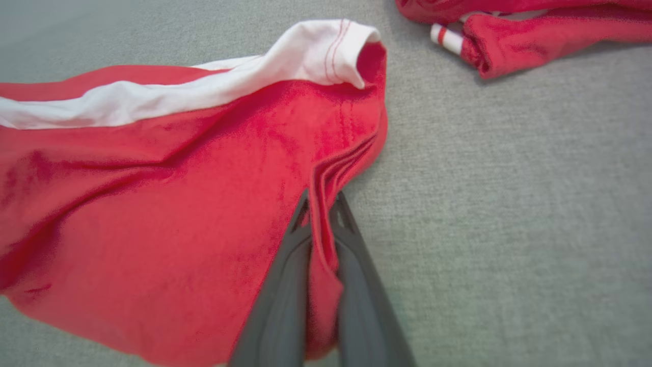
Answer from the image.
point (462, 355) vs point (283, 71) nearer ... point (462, 355)
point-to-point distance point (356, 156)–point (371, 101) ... 3.3 centimetres
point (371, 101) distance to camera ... 12.0 centimetres
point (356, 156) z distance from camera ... 10.3 centimetres
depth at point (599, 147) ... 10.6 centimetres
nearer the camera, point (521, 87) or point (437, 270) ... point (437, 270)
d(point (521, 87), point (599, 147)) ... 4.3 centimetres
